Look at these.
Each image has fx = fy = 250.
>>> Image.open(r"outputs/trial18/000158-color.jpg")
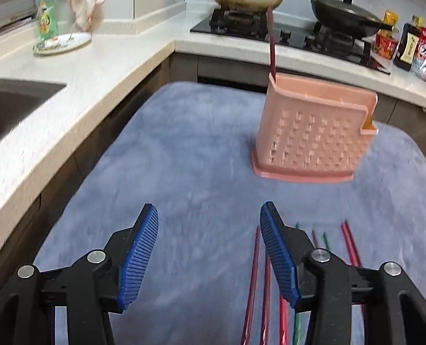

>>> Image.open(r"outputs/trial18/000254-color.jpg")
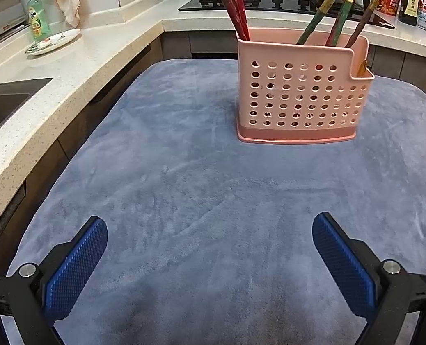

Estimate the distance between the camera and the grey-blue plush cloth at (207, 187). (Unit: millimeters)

300 millimetres

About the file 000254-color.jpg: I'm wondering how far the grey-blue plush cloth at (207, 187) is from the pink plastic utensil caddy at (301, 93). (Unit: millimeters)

163 millimetres

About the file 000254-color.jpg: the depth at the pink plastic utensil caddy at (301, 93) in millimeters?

286 millimetres

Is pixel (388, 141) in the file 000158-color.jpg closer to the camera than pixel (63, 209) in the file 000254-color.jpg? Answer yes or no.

no

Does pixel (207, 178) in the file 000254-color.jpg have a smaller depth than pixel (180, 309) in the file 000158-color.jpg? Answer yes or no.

no

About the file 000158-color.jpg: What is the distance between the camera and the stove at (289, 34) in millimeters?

751 millimetres

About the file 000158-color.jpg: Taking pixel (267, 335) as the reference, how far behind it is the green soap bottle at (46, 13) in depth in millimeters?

400 millimetres

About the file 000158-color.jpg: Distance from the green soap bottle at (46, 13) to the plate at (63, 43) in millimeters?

198 millimetres

